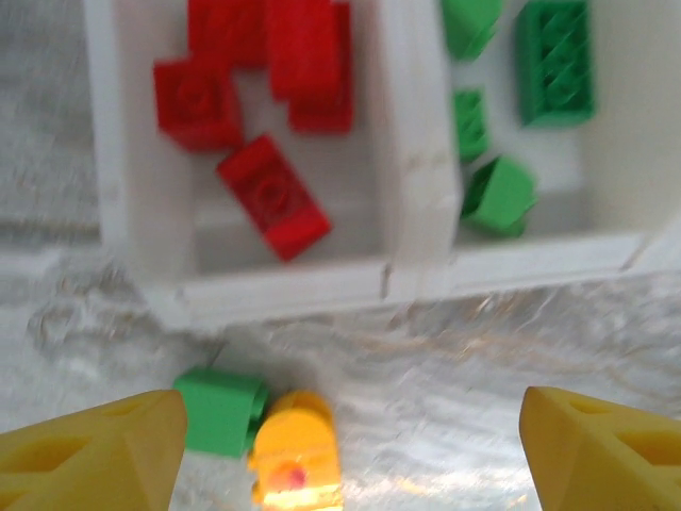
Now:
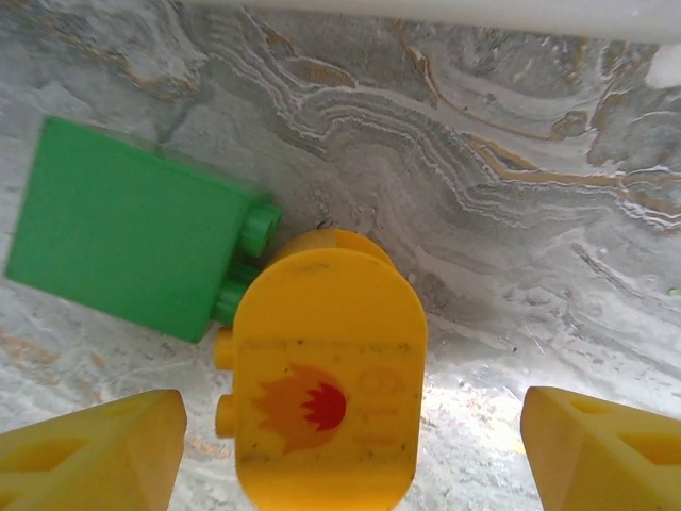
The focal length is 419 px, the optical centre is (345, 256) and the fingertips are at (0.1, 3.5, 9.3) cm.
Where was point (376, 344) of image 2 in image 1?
[314, 446]
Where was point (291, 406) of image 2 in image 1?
[283, 479]
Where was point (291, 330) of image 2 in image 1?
[278, 447]
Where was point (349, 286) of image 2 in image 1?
[298, 424]
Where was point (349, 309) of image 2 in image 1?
[300, 434]
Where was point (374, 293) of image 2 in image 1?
[309, 425]
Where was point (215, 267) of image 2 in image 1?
[243, 429]
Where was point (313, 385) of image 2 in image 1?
[291, 468]
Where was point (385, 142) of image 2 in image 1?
[313, 345]
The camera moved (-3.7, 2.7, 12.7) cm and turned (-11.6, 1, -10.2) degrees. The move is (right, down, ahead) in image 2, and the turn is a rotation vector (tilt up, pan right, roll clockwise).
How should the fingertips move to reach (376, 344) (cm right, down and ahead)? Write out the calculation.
In image 1: (314, 446)
Lens distortion: small
Corrected for the turn = (314, 446) rotated by (11.6, -1, 10.2) degrees = (285, 343)
Parallax in x = 285 - 376 = -91 px
Pixels from centre = 285 - 345 = -60 px
Depth = (focal length * move right - pixels from centre * move ahead) / parallax = (419 * (-3.7) - (-60) * 12.7) / (-91) = (-1550.3 - (-762)) / (-91) = -788.3 / (-91) = 8.7 cm
Right of the camera = (x - centre x) * depth / focal length = (376 - 345) * 8.7 / 419 = 0.6 cm
Down from the camera = (y - centre y) * depth / focal length = (344 - 256) * 8.7 / 419 = 1.8 cm
From the fingertips = (right, down, depth) - fingertips = (0.6, 1.8, 8.7) - (0.1, 3.5, 9.3) = (0.5, -1.7, -0.6) cm
Between the fingers? maybe
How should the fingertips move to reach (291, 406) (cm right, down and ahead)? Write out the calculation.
In image 1: (283, 479)
Lens distortion: small, but the parallax is too slight for a reliable depth
Estimated depth ~ 8.4 cm
Right of the camera = (x - centre x) * depth / focal length = (291 - 345) * 8.4 / 419 = -1.1 cm
Down from the camera = (y - centre y) * depth / focal length = (406 - 256) * 8.4 / 419 = 3.0 cm
From the fingertips = (right, down, depth) - fingertips = (-1.1, 3.0, 8.4) - (0.1, 3.5, 9.3) = (-1.2, -0.5, -0.9) cm
Between the fingers? yes
